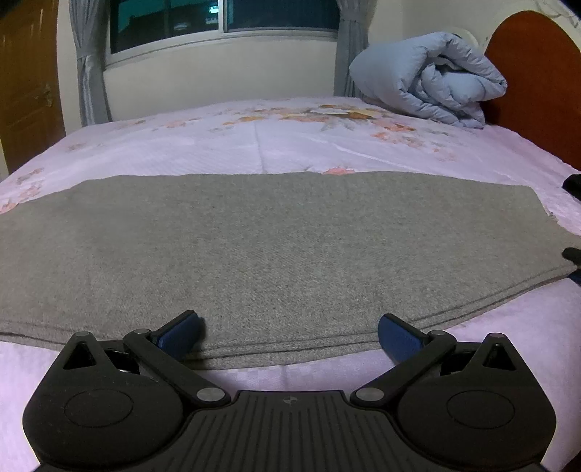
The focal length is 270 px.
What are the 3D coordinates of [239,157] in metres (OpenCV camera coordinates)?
(-0.081, -0.151, 0.401)

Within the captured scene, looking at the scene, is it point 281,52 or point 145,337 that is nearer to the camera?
point 145,337

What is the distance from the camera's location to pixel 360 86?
3.331 feet

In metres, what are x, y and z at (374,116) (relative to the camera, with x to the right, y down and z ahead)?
(0.245, -0.400, 0.693)

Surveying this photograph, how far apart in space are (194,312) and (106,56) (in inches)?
81.56

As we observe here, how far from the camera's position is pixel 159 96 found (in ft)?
4.510

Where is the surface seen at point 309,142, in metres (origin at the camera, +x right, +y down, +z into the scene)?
(0.033, -0.195, 0.449)

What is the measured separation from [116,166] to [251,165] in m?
0.306

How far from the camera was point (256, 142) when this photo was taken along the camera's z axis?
1.518 feet

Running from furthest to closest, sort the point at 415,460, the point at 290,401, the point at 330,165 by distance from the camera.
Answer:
the point at 330,165
the point at 290,401
the point at 415,460

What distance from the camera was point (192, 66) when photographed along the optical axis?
1316mm

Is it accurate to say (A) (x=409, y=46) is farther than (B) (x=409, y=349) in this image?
Yes

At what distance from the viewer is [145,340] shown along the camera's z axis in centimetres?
8.5

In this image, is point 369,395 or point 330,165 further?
point 330,165

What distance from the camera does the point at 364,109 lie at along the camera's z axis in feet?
2.658

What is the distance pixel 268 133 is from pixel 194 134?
0.620 ft

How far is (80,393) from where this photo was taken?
0.047 meters

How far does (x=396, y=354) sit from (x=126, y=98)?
198.4 centimetres

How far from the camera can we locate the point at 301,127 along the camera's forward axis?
552 mm

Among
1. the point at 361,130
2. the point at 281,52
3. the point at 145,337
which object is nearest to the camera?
the point at 145,337

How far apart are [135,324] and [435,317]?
17.1 centimetres

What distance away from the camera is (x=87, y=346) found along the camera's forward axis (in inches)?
2.78

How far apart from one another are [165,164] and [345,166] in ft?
0.950
